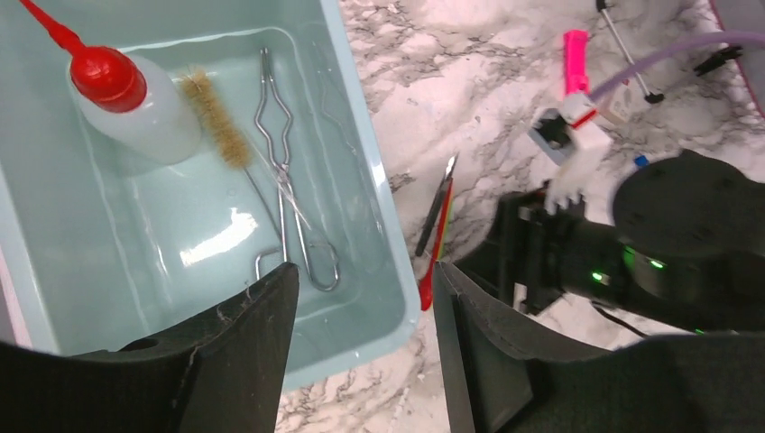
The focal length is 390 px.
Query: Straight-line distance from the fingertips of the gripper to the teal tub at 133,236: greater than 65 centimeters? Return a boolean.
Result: False
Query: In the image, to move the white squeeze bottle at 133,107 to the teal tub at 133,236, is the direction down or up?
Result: Down.
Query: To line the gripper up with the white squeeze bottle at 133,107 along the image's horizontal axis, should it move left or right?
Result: Left.
